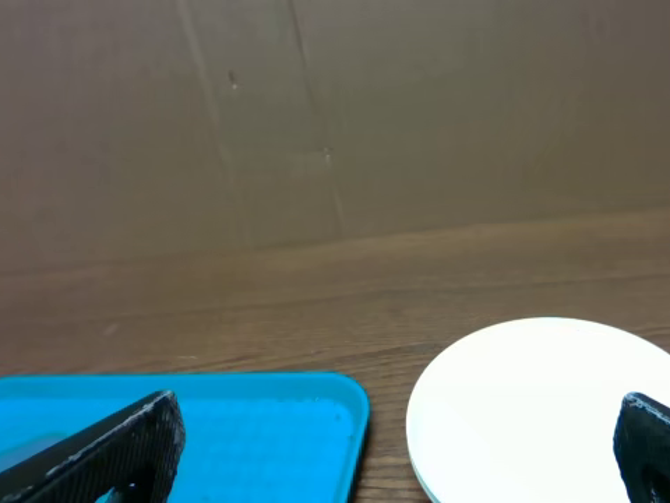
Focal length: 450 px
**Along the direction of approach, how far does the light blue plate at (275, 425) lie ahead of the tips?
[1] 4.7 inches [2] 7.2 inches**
2

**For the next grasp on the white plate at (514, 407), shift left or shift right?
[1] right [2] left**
1

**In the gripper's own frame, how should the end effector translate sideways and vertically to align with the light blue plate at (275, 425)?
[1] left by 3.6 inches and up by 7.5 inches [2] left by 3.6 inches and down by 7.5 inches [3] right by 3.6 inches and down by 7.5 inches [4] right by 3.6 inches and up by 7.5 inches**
2

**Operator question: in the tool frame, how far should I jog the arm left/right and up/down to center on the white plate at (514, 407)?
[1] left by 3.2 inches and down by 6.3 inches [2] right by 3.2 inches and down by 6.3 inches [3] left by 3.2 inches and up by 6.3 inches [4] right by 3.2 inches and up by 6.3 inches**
2

